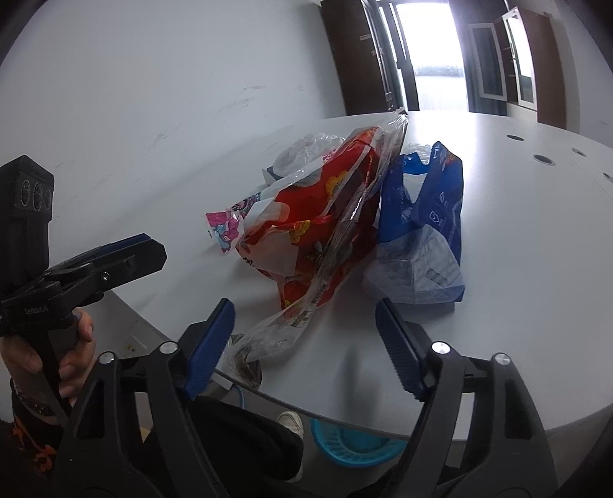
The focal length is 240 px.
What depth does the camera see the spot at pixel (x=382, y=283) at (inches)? 5.2 in
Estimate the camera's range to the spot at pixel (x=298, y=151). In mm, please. 351 mm
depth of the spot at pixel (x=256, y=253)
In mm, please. 147 mm
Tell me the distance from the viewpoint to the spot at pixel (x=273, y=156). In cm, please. 64.9 cm
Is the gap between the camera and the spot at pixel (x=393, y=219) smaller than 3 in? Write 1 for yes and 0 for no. 0
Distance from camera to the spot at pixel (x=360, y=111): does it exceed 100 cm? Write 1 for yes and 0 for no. 1
